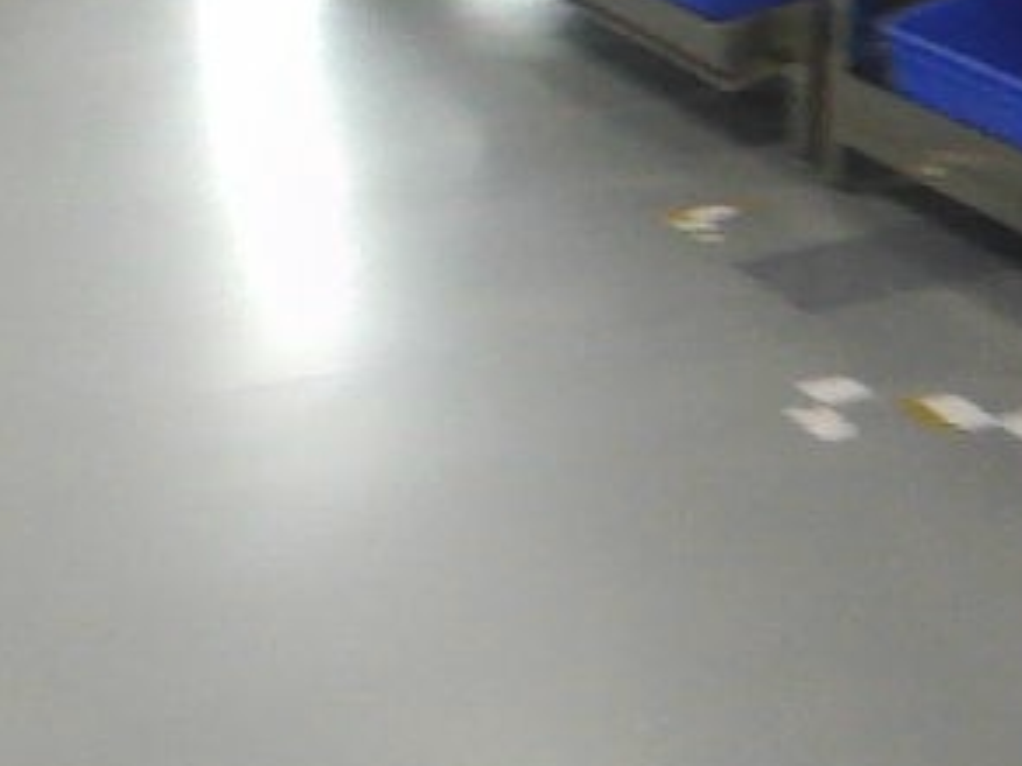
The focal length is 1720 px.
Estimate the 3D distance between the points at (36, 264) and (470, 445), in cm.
79.7
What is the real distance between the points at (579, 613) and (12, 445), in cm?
70.6
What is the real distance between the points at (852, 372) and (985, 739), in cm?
60.6
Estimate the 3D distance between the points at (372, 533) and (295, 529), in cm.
8.2
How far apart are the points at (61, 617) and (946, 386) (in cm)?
103.5
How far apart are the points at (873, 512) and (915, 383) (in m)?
0.235
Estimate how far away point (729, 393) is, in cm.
198.5
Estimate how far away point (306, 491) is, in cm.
186.9
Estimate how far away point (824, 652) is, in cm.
156.5
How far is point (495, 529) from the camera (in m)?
1.765
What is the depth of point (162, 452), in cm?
194.4
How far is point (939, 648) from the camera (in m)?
1.587
